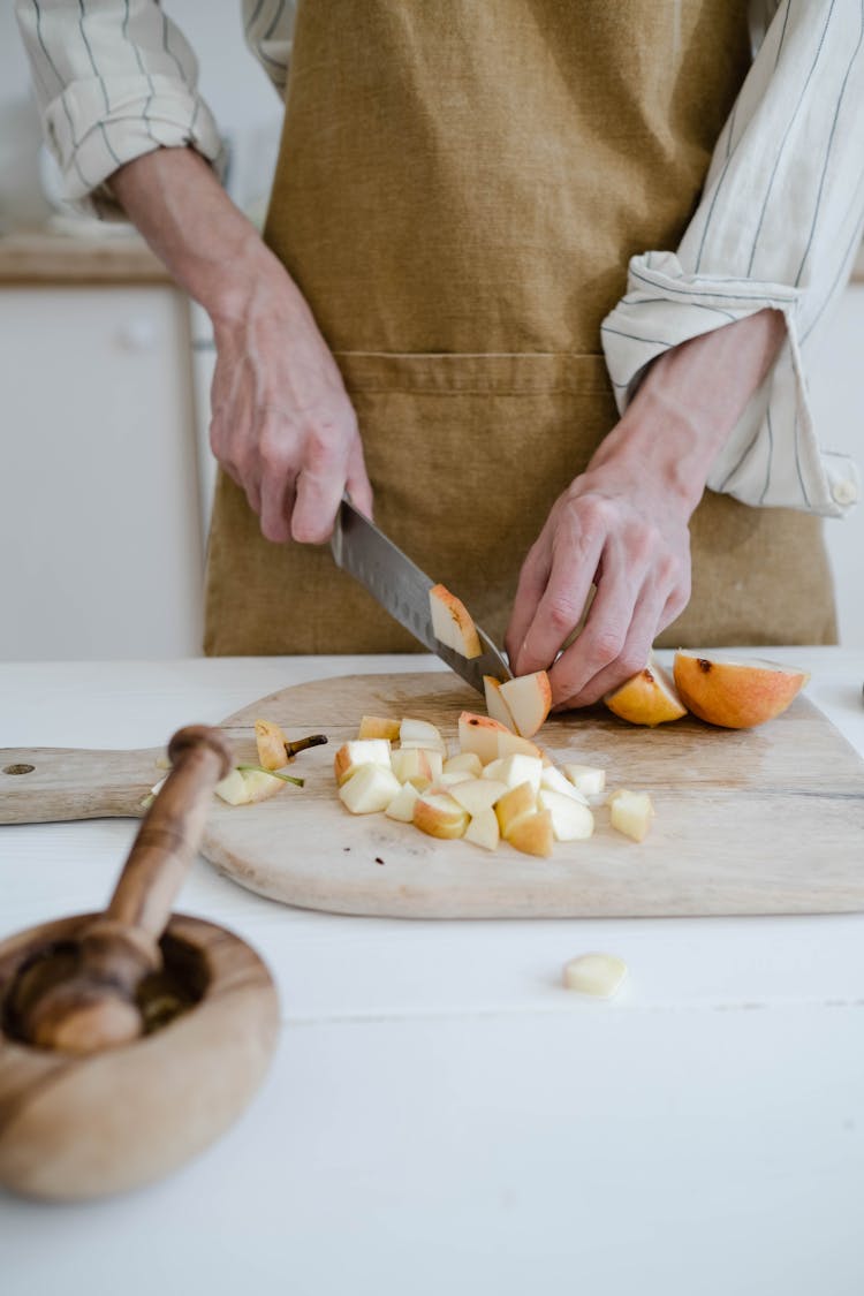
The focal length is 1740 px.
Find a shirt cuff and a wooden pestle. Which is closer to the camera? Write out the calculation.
Shirt cuff: pixel (122, 134), depth ≈ 118.8 cm
Wooden pestle: pixel (131, 916), depth ≈ 69.0 cm
Depths: 69.0 < 118.8
Closer: wooden pestle
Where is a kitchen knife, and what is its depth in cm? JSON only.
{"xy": [403, 592], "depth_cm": 109.5}
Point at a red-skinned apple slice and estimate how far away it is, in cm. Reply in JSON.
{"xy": [735, 688], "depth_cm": 100.8}
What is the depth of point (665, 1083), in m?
0.75
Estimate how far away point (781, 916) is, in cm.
85.7
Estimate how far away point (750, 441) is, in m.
1.15
